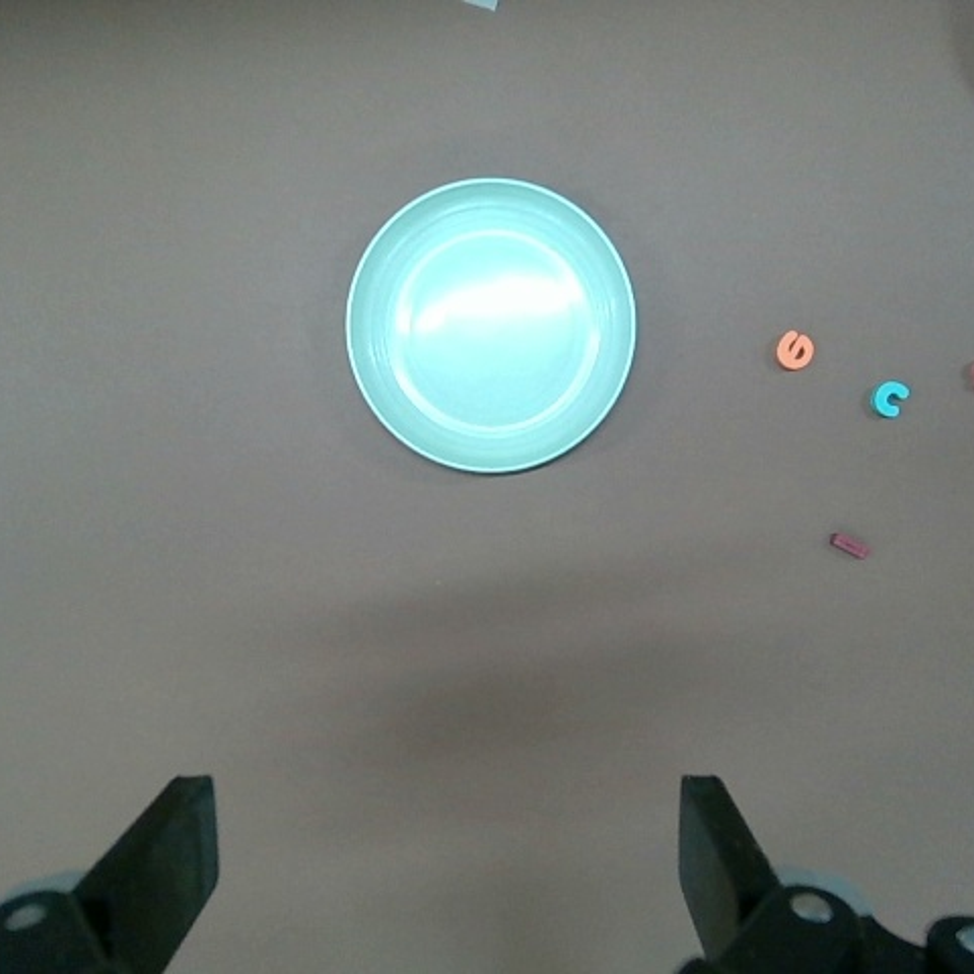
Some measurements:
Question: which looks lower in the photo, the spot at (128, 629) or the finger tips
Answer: The finger tips

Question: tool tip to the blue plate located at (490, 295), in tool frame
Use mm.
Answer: Right by 3 millimetres / up by 168 millimetres / forward by 402 millimetres

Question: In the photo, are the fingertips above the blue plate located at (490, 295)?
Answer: No

